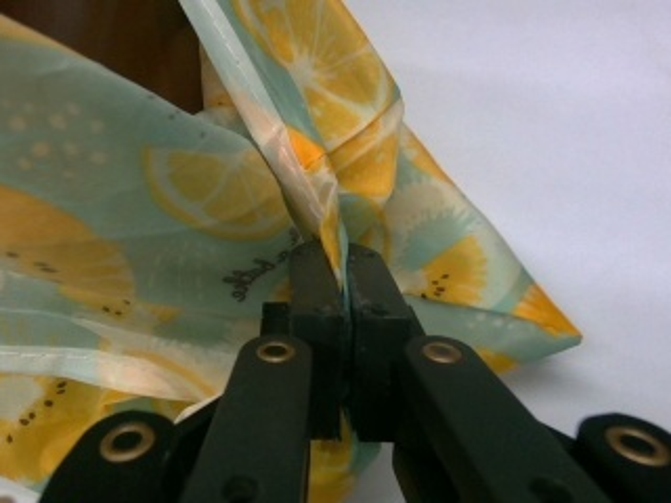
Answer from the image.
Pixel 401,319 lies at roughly 0.078m from the camera.
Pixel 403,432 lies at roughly 0.076m from the camera.
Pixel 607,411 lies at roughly 0.128m from the camera.
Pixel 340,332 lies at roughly 0.078m from the camera.
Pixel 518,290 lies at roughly 0.121m from the camera.
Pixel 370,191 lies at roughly 0.128m from the camera.
